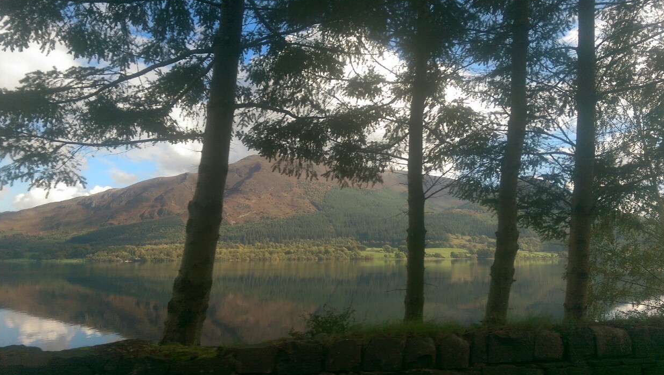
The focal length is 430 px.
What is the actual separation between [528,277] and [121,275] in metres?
16.9

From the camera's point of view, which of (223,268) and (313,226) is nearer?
(223,268)

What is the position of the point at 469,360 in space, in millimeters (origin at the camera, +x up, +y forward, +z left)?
(-1675, 4113, -1326)

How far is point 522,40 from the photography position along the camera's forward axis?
697 centimetres

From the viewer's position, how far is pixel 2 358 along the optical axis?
3794mm

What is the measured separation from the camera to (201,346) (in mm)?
4135

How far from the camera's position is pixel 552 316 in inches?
204

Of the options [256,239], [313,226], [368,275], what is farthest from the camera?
[313,226]

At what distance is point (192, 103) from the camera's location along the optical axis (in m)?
8.15

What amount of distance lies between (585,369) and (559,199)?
13.2ft

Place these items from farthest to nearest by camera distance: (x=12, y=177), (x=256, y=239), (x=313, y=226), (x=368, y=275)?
(x=313, y=226) → (x=256, y=239) → (x=368, y=275) → (x=12, y=177)

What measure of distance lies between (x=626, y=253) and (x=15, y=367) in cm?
1469

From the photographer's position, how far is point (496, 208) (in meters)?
7.90

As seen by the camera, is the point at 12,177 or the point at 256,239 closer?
the point at 12,177

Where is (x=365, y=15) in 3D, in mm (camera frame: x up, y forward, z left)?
(2665, 6601, -517)

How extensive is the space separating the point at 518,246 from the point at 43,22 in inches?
318

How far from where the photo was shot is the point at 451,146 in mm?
7293

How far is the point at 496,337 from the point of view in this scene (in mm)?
4243

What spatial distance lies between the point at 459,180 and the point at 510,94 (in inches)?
66.8

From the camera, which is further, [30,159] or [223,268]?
[223,268]

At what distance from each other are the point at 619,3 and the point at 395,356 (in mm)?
7044

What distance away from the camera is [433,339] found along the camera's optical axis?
414cm

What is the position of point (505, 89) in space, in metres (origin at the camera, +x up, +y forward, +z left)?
(1.78, 7.68, -3.14)
